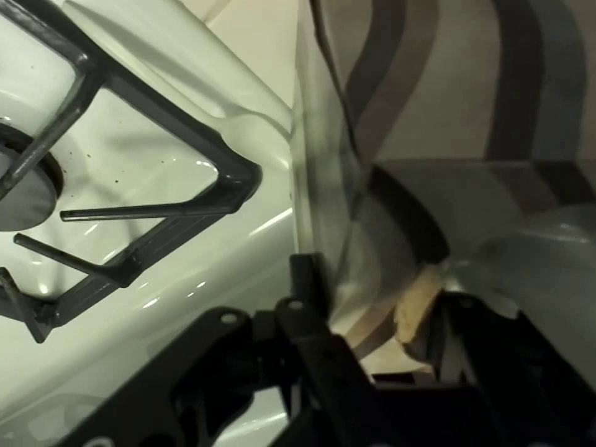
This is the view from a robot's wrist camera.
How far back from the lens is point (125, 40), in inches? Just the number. 8.1
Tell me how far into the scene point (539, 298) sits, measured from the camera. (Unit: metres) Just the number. 0.129
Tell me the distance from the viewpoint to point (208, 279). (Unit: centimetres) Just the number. 35.9
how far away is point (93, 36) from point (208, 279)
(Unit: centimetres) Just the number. 20.4
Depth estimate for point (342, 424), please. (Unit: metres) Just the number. 0.075
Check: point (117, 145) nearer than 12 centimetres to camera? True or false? false
